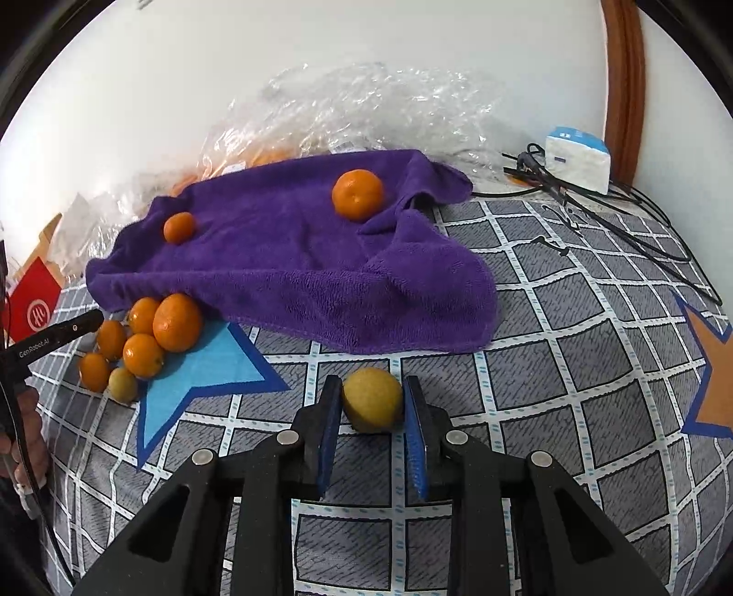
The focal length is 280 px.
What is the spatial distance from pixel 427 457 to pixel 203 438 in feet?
0.391

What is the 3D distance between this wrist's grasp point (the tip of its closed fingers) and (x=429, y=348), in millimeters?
35

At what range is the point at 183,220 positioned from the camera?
0.249 meters

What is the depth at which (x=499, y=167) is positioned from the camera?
0.940 ft

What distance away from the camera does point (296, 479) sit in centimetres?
6.3

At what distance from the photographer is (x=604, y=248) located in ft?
0.579

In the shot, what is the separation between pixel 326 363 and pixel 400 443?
57 mm

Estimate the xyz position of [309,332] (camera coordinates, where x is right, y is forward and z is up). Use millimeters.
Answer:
(-34, 152, -11)

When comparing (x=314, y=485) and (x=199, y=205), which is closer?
(x=314, y=485)

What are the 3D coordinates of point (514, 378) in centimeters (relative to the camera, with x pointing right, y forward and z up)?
(6.8, 12.1, -3.2)

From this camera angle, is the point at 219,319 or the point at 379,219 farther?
the point at 379,219

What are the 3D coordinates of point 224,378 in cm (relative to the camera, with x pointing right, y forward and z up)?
(-8.6, 14.5, -3.9)

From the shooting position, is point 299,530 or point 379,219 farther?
point 379,219

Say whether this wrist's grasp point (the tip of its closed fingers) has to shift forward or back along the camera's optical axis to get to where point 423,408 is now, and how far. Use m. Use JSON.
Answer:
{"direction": "back", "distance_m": 0.039}

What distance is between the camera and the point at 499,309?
5.90 inches

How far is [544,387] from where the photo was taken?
0.113 meters

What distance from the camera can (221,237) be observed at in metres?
0.249

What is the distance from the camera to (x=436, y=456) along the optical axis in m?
0.070

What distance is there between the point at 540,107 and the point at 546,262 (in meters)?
0.373

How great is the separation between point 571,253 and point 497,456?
0.158 m

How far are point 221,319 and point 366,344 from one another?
0.105 metres

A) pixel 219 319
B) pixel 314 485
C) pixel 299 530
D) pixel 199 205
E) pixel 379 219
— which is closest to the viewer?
pixel 314 485

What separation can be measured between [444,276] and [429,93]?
307 millimetres

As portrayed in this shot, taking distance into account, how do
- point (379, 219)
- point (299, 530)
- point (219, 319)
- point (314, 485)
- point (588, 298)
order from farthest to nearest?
point (379, 219)
point (219, 319)
point (588, 298)
point (299, 530)
point (314, 485)

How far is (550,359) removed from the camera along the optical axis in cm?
12.2

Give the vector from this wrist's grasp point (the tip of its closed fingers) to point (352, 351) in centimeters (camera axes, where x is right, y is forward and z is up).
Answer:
(-1.1, 1.7, 1.6)

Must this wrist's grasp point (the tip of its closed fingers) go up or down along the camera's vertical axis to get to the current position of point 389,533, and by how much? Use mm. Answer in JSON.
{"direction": "down", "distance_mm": 50}
